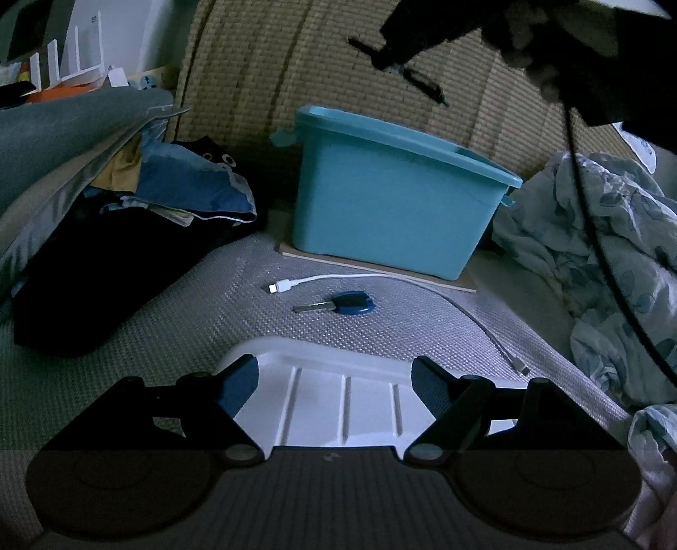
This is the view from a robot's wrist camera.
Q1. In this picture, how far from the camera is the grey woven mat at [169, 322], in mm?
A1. 234 mm

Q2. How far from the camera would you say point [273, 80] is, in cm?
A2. 42.4 cm

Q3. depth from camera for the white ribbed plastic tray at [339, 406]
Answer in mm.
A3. 184 mm

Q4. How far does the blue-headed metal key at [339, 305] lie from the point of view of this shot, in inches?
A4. 11.3 in

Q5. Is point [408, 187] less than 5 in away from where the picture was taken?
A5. no

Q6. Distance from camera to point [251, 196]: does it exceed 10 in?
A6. yes

